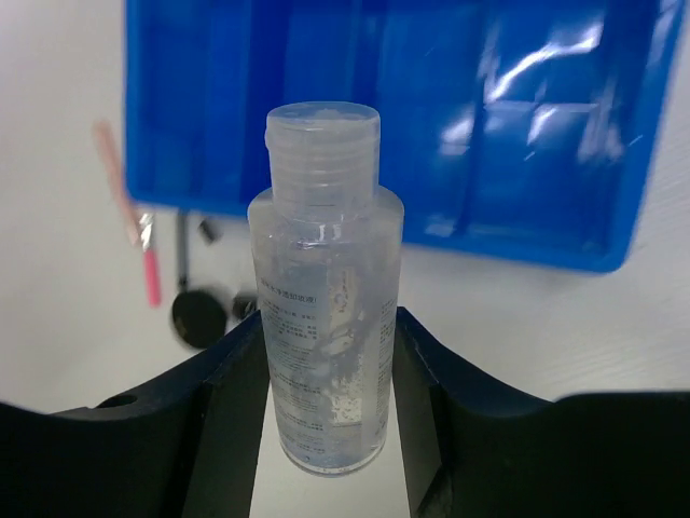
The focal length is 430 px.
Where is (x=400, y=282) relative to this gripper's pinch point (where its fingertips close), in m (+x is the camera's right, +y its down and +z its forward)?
(0.049, -0.003, 0.203)

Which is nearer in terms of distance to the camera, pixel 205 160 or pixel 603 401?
pixel 603 401

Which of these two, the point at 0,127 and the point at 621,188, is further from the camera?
the point at 0,127

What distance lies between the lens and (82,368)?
0.518 meters

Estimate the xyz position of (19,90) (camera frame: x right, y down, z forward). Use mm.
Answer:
(-379, -199, 488)

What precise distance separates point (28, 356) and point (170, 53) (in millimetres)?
462

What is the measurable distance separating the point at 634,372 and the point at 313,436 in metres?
0.270

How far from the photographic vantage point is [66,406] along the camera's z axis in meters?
0.541

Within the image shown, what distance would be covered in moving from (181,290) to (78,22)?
302 mm

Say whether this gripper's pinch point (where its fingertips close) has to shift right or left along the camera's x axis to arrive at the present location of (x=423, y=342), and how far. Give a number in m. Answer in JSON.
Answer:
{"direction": "right", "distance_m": 0.024}

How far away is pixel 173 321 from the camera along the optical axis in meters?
0.416

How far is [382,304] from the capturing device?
115 millimetres

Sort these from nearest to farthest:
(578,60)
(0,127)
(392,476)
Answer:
(578,60)
(392,476)
(0,127)

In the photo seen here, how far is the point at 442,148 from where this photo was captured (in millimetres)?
319

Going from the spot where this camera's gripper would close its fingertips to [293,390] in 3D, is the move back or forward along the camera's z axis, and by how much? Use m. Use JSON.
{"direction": "back", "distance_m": 0.024}

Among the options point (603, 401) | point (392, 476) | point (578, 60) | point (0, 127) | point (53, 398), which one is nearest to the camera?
point (603, 401)

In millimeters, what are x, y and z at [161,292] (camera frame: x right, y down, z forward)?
(-198, 33, 451)

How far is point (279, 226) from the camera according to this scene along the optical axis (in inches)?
4.10

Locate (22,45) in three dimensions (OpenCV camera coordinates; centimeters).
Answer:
(-36.7, -24.4, 47.6)

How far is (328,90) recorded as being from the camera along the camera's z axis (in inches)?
13.61

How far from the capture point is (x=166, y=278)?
0.446 m

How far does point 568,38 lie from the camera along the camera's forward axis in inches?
11.01

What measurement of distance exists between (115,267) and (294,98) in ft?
0.924

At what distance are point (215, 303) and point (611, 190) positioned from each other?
0.325 meters

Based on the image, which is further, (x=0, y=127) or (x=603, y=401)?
(x=0, y=127)

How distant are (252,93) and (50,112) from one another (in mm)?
299

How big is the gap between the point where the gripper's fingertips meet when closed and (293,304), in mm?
41
